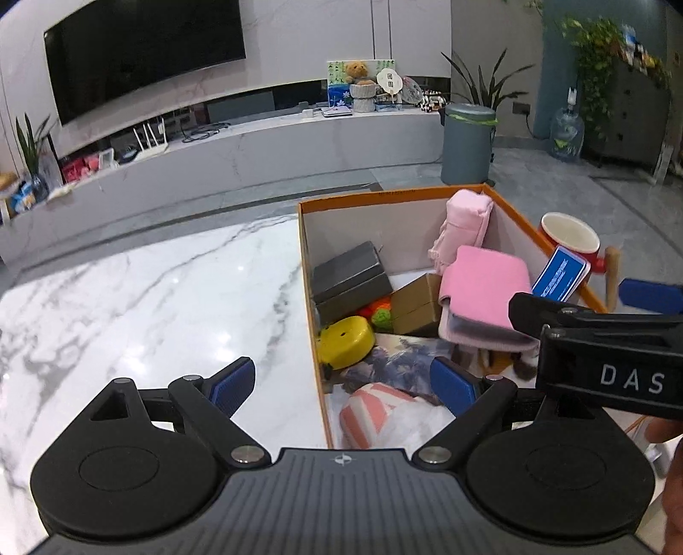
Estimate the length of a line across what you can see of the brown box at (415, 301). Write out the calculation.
True size: about 4.9 cm
Edge pixels: (415, 335), (416, 279)
Size in the image = sqrt((416 - 415)^2 + (335 - 279)^2) = 56 px
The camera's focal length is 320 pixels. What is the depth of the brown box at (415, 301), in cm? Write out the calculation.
Depth = focal length * true size / size in the image = 320 * 4.9 / 56 = 28.0 cm
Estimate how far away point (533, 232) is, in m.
0.259
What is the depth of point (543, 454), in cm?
5.1
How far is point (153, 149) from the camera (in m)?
1.422
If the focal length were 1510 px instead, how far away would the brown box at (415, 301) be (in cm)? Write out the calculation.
Depth = focal length * true size / size in the image = 1510 * 4.9 / 56 = 132.1 cm
